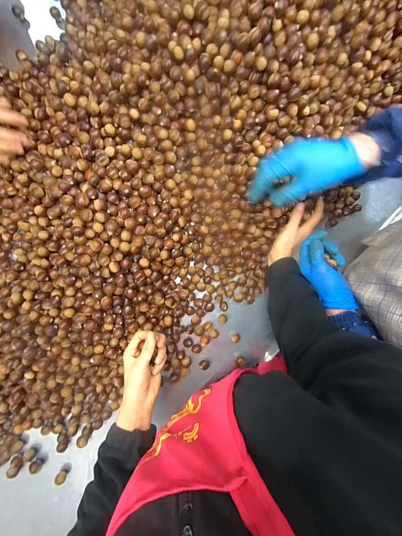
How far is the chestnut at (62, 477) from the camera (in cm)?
50.4
